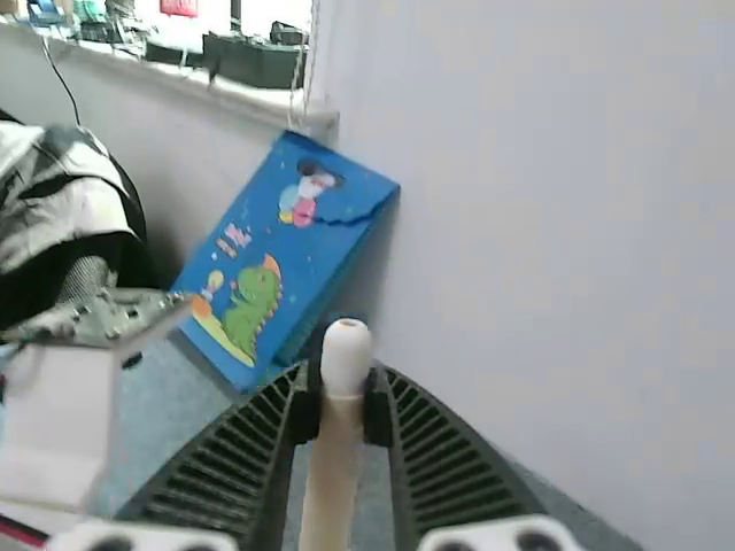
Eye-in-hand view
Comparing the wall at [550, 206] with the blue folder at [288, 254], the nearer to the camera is the wall.
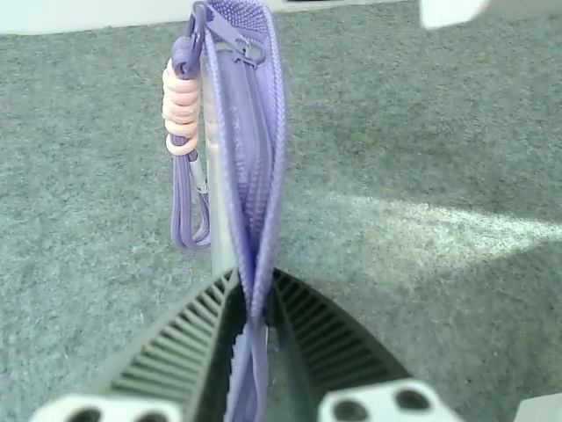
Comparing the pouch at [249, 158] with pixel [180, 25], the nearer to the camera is the pouch at [249, 158].
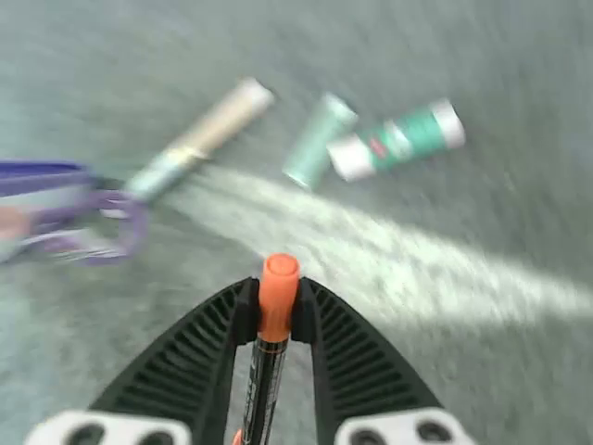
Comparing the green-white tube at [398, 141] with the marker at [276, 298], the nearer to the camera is the marker.
